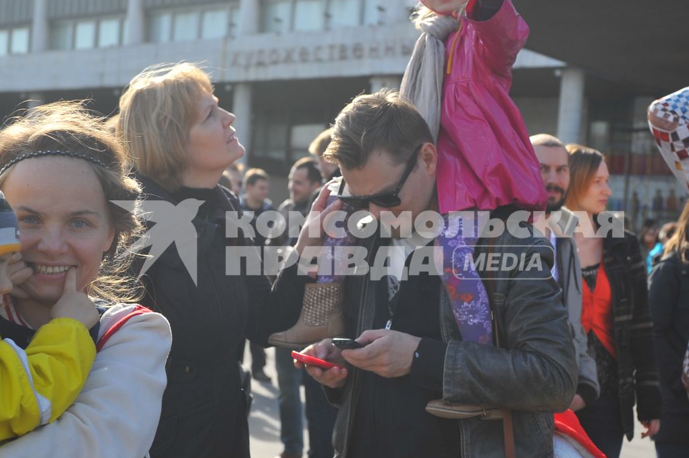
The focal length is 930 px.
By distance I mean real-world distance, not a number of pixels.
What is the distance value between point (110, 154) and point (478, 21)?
114 centimetres

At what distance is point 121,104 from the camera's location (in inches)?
116

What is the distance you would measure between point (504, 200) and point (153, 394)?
1.16 metres

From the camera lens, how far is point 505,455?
2353 mm

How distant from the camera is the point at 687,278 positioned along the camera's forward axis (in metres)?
4.73

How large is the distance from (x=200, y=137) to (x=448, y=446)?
1.15 m

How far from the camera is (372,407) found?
98.2 inches

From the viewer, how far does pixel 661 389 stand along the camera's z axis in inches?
185

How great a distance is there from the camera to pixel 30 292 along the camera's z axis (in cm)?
187

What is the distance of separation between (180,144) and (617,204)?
20.6 m

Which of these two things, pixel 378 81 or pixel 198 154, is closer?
pixel 198 154

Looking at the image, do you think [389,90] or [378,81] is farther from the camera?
[378,81]

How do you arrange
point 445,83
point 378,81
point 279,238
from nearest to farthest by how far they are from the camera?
point 445,83
point 279,238
point 378,81

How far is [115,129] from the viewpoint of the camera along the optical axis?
2866 mm

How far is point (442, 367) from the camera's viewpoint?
2.31 m

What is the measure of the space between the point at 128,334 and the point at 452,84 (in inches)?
52.0

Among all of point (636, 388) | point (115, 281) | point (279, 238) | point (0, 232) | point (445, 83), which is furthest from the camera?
point (279, 238)

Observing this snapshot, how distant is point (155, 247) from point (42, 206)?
2.58ft

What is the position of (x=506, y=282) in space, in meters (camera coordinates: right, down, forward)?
(0.43, 0.14, 2.44)

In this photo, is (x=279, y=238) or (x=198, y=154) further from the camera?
(x=279, y=238)

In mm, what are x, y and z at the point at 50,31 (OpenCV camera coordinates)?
(-10475, -7059, 33554)

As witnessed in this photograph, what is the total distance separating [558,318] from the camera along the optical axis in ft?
7.90

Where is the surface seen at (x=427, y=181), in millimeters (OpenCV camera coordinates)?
(225, -128, 2512)
